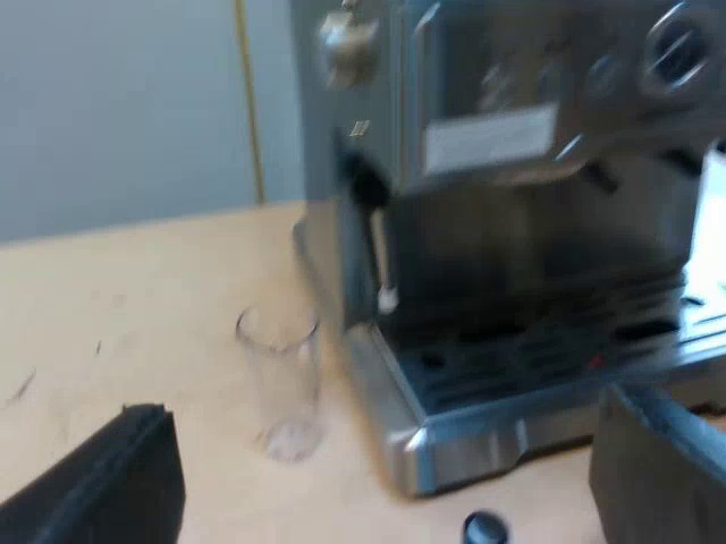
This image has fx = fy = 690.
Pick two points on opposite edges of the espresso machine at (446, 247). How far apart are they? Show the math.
True size ≈ 34.5 cm
Opposite edges: (297, 247), (690, 247)
Size in pixels = 690 - 297 = 393 px
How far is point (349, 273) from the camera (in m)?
0.50
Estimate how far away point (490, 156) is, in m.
0.35
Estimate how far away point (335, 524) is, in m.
0.45
